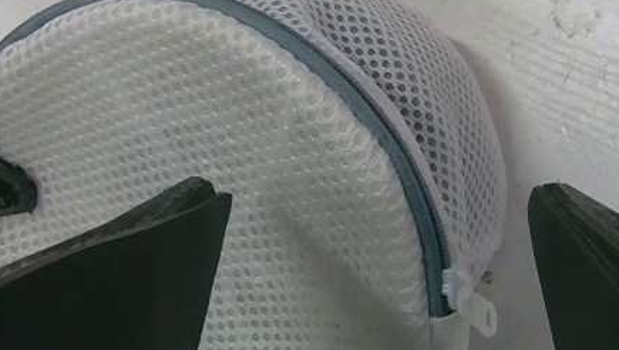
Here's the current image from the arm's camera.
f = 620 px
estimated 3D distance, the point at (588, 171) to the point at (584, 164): 0.3 cm
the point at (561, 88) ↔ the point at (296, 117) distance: 13.3 cm
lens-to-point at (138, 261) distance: 10.7 cm
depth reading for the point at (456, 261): 15.3 cm
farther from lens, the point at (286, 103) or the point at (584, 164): The point at (584, 164)
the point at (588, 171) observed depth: 22.3 cm
